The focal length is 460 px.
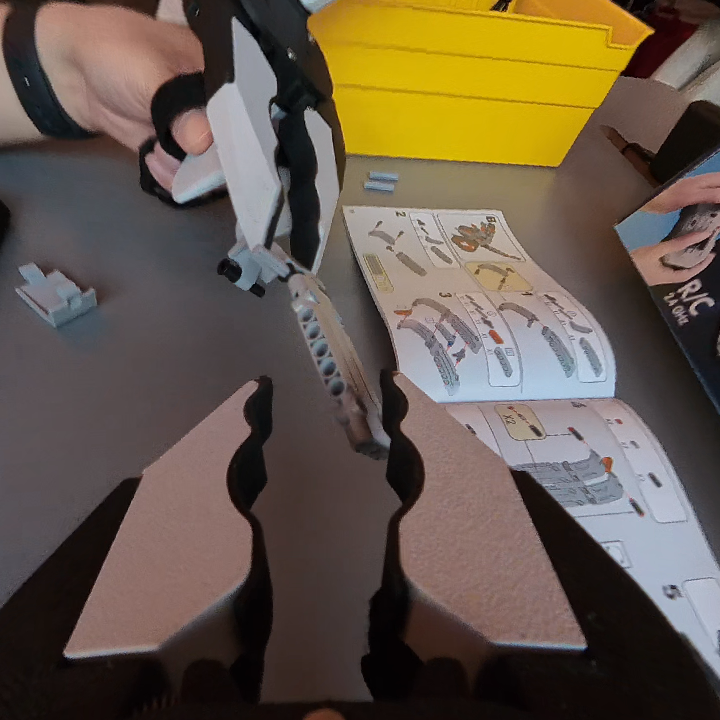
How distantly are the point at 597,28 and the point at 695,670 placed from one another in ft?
1.374

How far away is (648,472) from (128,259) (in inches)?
11.71

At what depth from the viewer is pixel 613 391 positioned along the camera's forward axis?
0.262 metres

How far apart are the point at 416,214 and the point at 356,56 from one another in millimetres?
110

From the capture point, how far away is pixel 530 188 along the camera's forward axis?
41.4cm

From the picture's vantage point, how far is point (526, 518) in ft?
0.270

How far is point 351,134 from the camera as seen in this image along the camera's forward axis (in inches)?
15.25

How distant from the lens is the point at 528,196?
0.407m

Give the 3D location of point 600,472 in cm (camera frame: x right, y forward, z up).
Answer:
(11.1, 21.7, -5.5)

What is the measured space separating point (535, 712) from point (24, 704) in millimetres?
62

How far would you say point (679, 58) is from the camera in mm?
2166

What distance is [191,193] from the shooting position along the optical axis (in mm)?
211

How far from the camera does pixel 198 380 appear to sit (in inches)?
8.72

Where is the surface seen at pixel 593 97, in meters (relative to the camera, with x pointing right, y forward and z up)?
(0.180, 0.402, 0.198)

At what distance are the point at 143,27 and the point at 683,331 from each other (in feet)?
1.047

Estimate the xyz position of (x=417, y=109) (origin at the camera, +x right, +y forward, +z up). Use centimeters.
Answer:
(4.1, 38.2, 18.4)

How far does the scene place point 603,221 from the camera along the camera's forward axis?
15.61 inches
